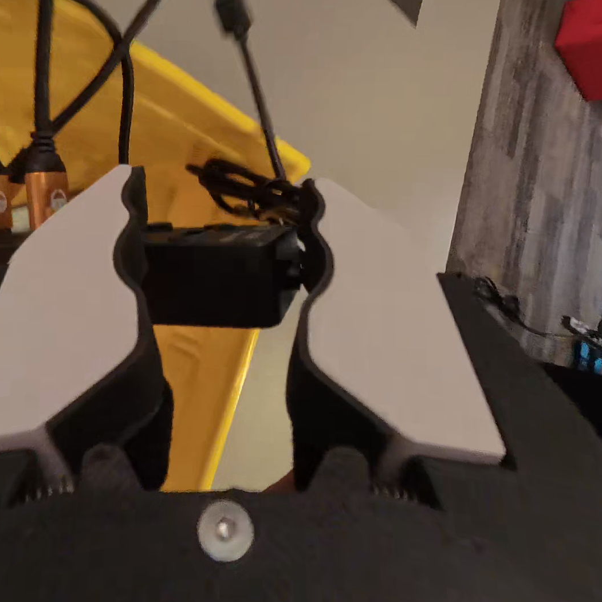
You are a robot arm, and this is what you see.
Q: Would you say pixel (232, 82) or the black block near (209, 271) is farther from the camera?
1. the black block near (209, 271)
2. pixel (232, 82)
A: 2.
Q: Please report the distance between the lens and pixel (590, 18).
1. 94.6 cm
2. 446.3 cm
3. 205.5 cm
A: 3.
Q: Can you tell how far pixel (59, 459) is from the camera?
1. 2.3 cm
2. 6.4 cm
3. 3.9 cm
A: 2.
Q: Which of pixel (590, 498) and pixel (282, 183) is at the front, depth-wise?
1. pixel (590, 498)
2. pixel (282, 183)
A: 1.
